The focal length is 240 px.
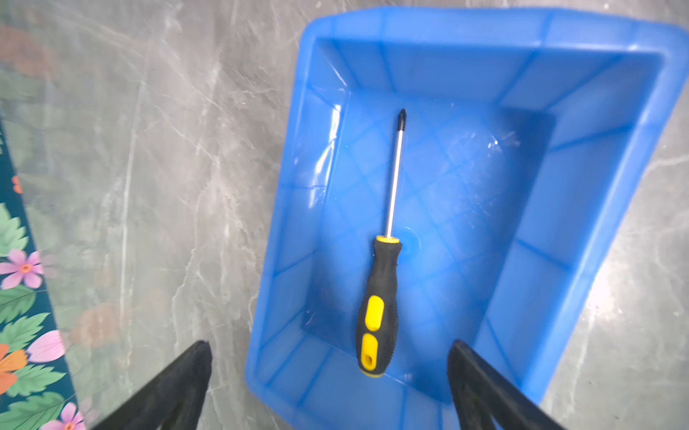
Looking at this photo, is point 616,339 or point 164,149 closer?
point 616,339

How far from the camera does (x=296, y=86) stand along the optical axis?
12.2 cm

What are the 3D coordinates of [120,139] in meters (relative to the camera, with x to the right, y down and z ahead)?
(-0.250, -0.083, 0.282)

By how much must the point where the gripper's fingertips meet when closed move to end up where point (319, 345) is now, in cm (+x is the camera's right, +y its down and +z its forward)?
(-1.1, 4.7, 9.9)

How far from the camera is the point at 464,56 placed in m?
0.101

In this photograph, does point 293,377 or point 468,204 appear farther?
point 293,377

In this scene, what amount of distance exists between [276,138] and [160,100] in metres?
0.151

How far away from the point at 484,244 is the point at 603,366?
83mm

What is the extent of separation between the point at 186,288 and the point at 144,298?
80 mm

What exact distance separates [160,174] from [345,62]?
0.234 m

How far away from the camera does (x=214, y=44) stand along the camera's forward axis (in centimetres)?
21.6

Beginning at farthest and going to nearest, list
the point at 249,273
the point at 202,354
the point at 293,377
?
the point at 249,273
the point at 293,377
the point at 202,354

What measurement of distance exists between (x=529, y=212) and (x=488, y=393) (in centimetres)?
9.7

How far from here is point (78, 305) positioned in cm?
35.5

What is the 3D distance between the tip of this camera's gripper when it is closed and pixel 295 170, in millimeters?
88

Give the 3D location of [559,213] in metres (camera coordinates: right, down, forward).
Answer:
(0.098, -0.001, 0.104)

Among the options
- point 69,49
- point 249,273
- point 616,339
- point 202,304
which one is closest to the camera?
point 616,339

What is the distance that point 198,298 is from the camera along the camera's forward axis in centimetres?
25.1

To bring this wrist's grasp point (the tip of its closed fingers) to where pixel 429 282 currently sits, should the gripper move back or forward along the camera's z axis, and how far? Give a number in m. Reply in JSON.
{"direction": "forward", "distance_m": 0.065}

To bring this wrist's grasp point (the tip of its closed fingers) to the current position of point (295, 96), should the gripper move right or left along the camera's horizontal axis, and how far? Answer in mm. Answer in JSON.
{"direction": "left", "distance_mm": 19}

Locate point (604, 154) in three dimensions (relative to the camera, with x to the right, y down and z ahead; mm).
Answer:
(100, -21, 89)

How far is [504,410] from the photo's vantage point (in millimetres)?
64

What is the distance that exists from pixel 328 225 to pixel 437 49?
120mm

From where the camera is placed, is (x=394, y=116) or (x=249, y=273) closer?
(x=394, y=116)

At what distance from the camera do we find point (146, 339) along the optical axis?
294 millimetres

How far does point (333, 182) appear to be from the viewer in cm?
18.0

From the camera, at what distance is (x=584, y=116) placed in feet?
0.346
